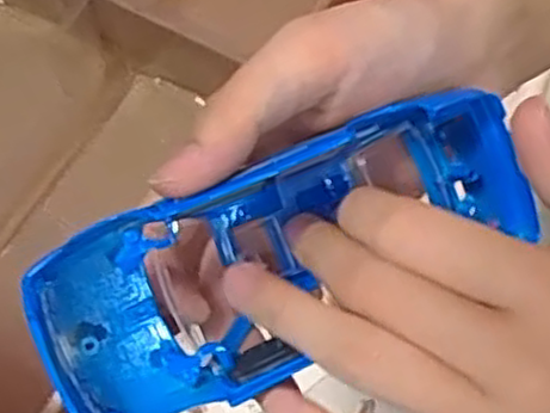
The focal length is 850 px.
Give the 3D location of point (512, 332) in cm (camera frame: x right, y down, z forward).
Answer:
(5.1, 2.7, 18.1)

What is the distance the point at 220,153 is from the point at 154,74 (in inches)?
19.58

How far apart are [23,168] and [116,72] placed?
0.106 meters

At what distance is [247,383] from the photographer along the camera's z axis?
0.209 m

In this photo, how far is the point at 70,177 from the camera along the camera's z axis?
655mm

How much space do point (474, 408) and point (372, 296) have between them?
3.3 cm

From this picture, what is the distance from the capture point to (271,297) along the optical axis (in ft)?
0.686

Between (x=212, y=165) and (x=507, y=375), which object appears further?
(x=212, y=165)

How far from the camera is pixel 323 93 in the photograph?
0.703 ft

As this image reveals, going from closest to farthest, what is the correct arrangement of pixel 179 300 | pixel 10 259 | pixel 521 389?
pixel 521 389 < pixel 179 300 < pixel 10 259

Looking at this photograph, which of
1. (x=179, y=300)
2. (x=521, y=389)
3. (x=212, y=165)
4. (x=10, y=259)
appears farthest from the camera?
(x=10, y=259)

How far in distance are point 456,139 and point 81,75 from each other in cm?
49.4

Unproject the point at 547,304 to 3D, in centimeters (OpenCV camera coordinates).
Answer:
(5.9, 2.1, 18.2)

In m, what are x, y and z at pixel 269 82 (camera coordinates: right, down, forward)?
(-0.001, -0.030, 0.207)

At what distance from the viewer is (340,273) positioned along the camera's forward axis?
0.202 metres

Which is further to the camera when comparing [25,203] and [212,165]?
[25,203]

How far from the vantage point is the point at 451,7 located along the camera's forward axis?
229 millimetres

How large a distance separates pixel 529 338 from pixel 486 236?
2.4 cm

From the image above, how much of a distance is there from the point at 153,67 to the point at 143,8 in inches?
3.14

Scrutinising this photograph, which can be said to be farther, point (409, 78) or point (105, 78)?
point (105, 78)

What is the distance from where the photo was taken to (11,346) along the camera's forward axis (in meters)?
0.629

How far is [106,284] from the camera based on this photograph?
0.213 m

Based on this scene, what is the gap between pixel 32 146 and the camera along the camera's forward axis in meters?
0.655
